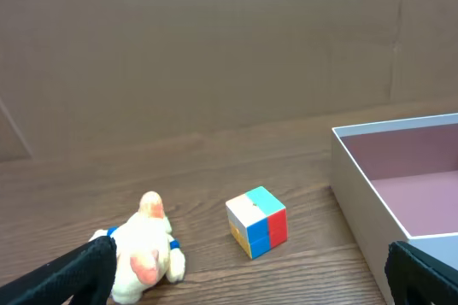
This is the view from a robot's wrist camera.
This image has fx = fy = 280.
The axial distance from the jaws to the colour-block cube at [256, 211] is 16 centimeters.
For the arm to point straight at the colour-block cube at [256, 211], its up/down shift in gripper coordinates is 11 centimeters down.
